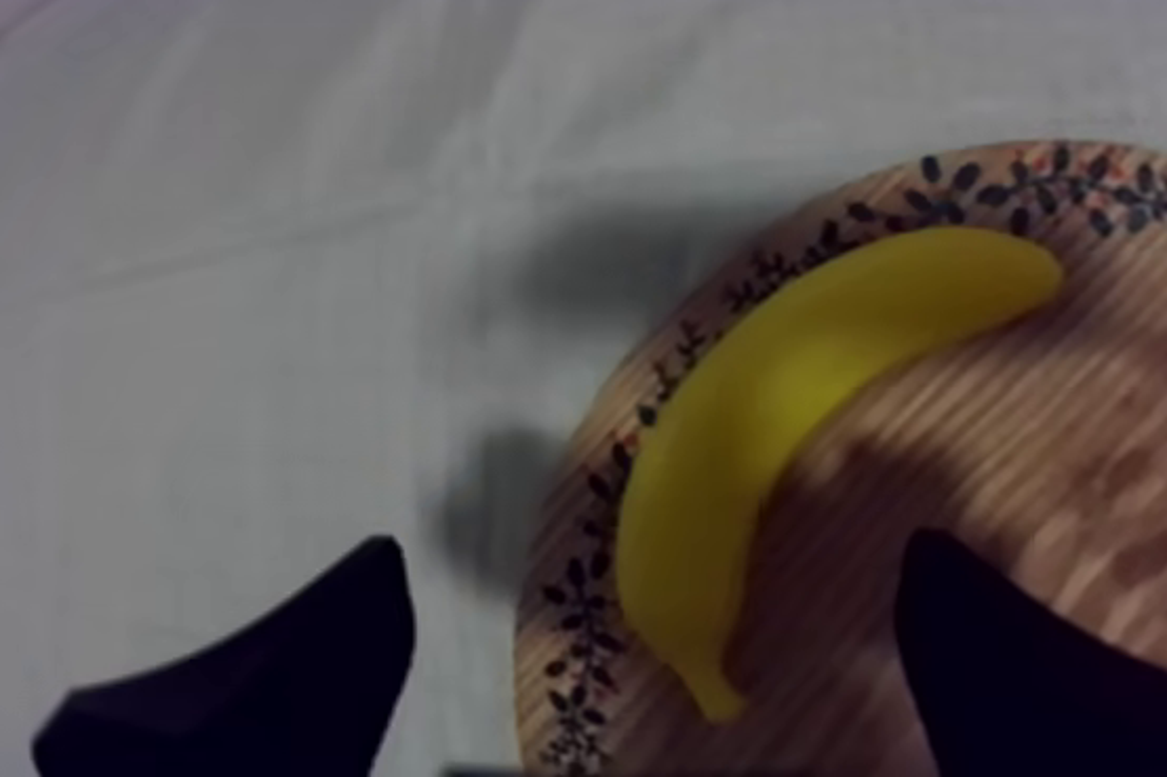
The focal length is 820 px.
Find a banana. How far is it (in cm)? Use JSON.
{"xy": [797, 407], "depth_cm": 18.5}
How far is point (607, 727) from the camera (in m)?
0.228
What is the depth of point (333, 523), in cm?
26.8
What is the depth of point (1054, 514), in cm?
20.2
